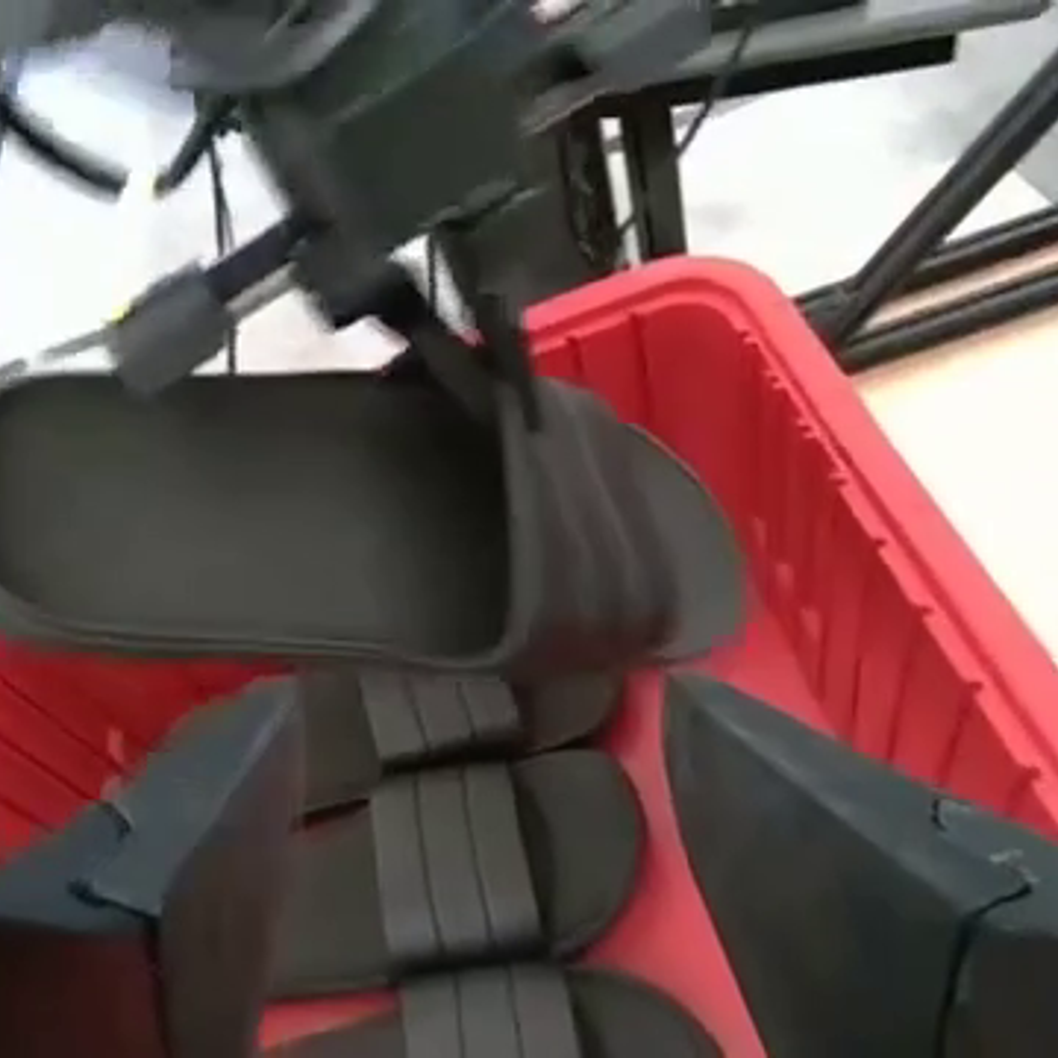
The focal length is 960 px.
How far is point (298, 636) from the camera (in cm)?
28.4
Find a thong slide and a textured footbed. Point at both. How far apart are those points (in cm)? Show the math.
Thong slide: pixel (301, 518), depth ≈ 29.6 cm
Textured footbed: pixel (580, 812), depth ≈ 48.6 cm
Gap across the image ≈ 19.2 cm
Depth gap = 48.6 − 29.6 = 19.0 cm
Distance = √(gap across the image² + depth gap²) = √(19.2² + 19.0²) = 27.0 cm
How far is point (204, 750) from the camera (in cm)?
8.4
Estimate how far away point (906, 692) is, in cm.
37.2
